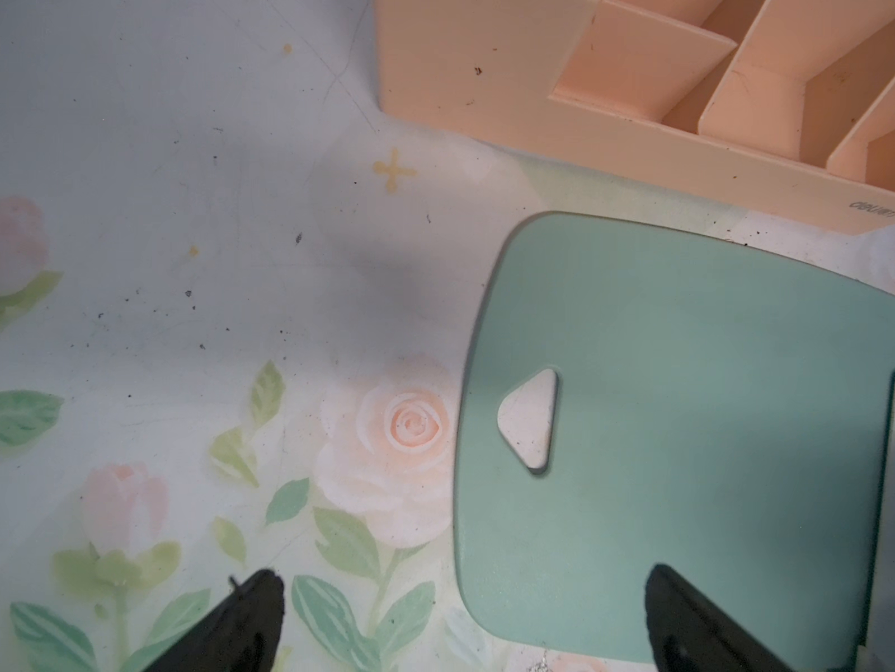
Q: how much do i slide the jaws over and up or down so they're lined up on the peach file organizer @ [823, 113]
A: It needs 20.3 centimetres right and 10.2 centimetres up.
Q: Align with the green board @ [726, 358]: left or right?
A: Looks like right.
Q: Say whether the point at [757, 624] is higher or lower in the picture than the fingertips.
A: The point at [757, 624] is lower in the picture.
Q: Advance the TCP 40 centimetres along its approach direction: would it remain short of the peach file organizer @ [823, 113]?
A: No
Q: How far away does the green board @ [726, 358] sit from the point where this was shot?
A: About 24.2 centimetres.
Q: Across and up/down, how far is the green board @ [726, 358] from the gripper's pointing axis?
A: Shift 16.7 centimetres right and 2.9 centimetres down.
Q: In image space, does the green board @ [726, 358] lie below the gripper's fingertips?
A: No.
